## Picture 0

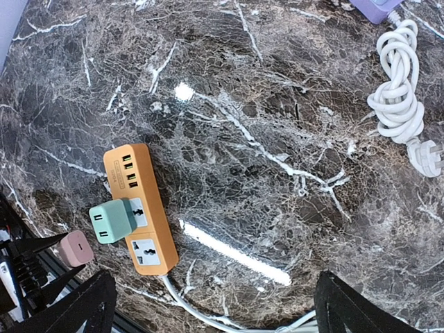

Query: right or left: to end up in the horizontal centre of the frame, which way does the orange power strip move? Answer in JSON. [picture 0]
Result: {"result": "right"}
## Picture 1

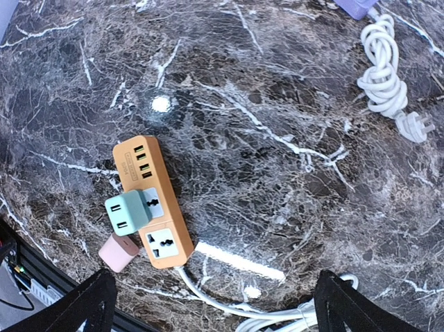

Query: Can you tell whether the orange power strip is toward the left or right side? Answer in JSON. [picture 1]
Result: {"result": "left"}
